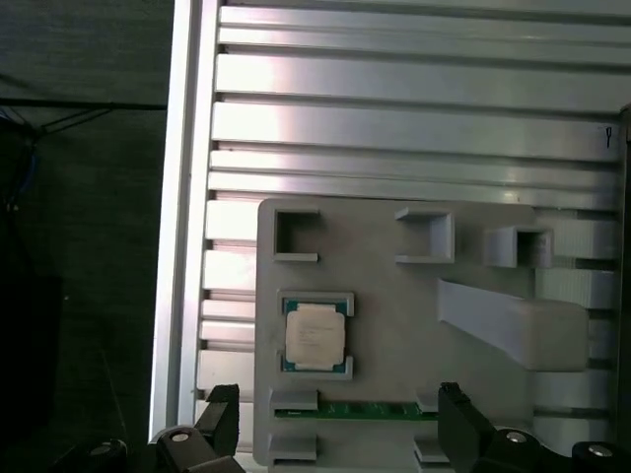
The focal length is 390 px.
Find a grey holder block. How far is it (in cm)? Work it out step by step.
Position in the image: (518, 245)
Opposite edges: (485, 246), (552, 246)
Size in the image = 552 − 485 = 67 px
Actual size ≈ 4.6 cm
Depth = focal length × actual size / size in the image = 390 × 4.6 / 67 = 26.8 cm
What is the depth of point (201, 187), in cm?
31.4
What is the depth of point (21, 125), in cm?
103.4
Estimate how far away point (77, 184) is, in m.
1.170
